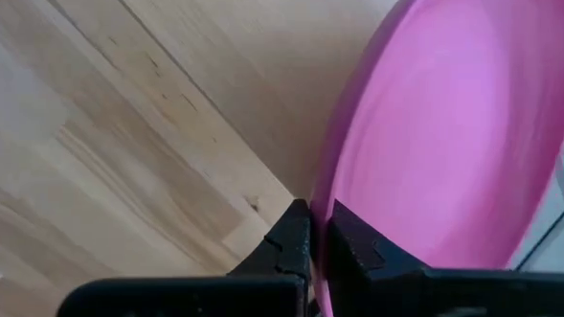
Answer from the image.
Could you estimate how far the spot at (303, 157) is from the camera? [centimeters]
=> 16 centimetres
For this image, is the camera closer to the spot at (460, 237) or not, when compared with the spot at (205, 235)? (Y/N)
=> Y
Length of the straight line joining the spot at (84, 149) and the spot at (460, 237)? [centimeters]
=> 27 centimetres
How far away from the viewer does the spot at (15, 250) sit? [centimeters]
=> 25 centimetres
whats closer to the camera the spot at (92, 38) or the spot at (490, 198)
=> The spot at (490, 198)
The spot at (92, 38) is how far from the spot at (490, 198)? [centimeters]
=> 29 centimetres
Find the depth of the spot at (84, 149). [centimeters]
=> 25 centimetres
